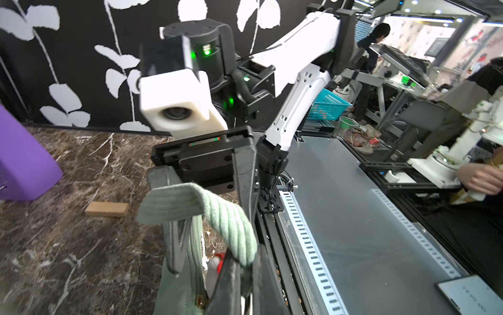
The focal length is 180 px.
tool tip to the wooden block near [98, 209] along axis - 22 centimetres
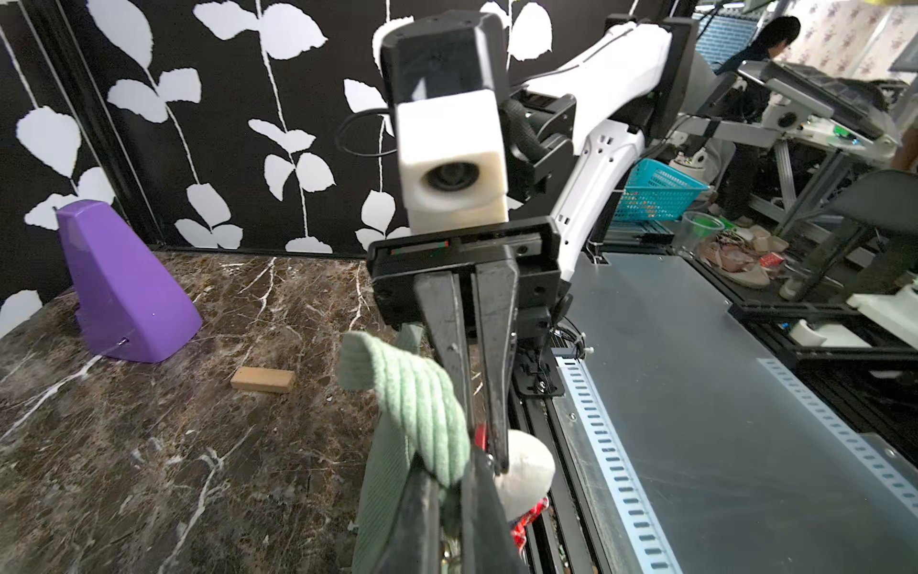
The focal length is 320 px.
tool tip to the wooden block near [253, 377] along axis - 27 centimetres
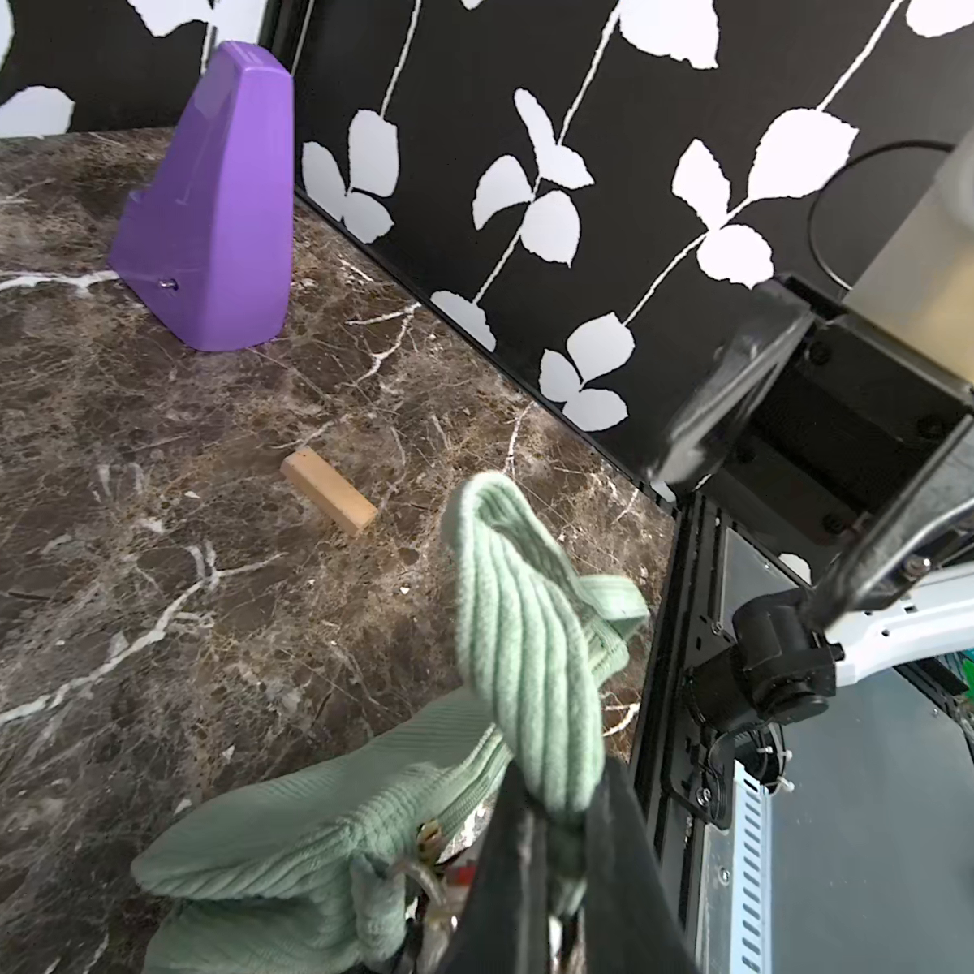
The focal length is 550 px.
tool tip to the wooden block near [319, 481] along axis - 31 centimetres
